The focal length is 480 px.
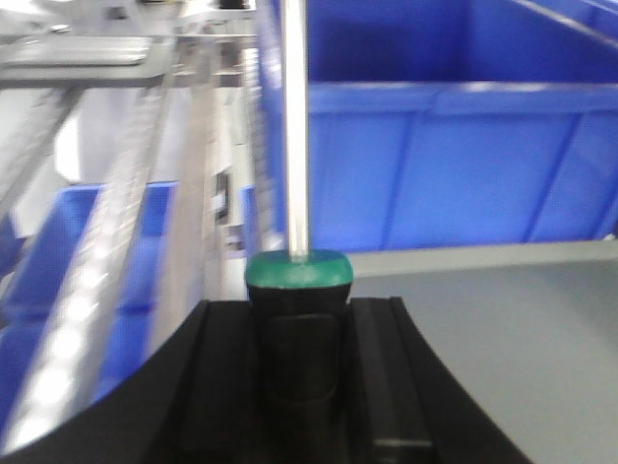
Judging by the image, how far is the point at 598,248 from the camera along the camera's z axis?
1.523ft

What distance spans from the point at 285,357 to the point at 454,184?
0.340 m

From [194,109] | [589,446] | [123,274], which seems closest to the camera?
[589,446]

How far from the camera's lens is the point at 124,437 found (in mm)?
66

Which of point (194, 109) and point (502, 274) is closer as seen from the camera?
point (502, 274)

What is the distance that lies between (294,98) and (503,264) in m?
0.384

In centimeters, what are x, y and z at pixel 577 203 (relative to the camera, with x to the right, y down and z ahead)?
(24.2, -2.6, 44.4)

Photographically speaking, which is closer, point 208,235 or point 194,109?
point 208,235

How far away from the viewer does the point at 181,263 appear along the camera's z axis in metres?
0.413

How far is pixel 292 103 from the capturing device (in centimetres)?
11.7

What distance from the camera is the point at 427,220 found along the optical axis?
429 mm

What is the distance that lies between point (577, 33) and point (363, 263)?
341 millimetres

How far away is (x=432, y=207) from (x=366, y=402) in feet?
1.172

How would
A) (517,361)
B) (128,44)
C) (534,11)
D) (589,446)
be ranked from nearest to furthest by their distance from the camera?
(589,446), (517,361), (534,11), (128,44)

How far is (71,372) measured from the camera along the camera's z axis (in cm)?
34.4

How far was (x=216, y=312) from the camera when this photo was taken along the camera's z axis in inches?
4.22

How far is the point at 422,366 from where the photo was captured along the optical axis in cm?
8.9

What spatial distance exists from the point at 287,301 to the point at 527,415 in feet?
0.972

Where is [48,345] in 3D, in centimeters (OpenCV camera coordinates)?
(-19.6, 8.5, 37.0)

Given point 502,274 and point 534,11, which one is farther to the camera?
point 534,11

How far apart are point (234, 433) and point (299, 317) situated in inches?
1.23

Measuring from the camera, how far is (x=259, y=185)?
49.3 cm

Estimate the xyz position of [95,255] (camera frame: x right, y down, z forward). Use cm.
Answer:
(-19.5, 2.2, 44.6)
